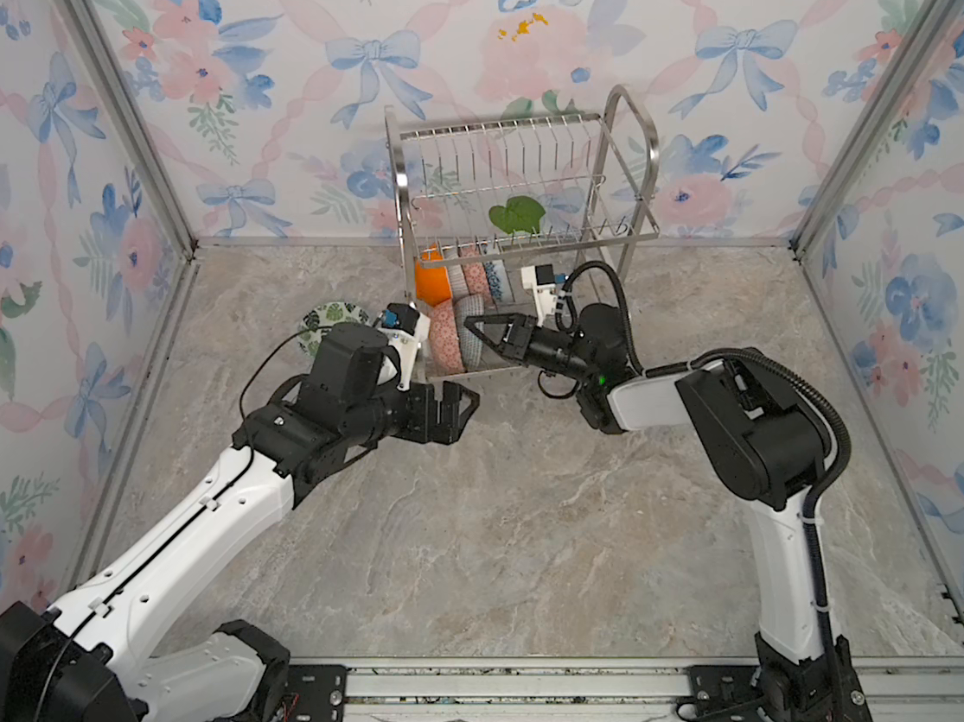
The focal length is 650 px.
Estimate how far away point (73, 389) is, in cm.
92.3
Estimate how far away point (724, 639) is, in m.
0.800
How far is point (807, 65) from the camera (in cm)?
99.7
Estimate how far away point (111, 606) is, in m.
0.427
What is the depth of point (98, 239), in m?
0.990
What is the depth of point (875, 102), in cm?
101.4
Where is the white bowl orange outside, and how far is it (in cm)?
(434, 288), 100.9 cm
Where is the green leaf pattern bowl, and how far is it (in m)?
(314, 320), 1.060 m
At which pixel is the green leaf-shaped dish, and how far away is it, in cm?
(520, 213), 88.2 cm
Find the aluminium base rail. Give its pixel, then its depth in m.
(941, 705), 0.769 m
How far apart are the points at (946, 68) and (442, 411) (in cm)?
87.1
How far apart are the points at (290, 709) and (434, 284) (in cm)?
58.5
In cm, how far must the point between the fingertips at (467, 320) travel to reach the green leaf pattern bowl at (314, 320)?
27.9
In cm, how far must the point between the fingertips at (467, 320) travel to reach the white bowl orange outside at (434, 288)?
10.2
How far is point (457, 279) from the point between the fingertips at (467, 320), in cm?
9.5
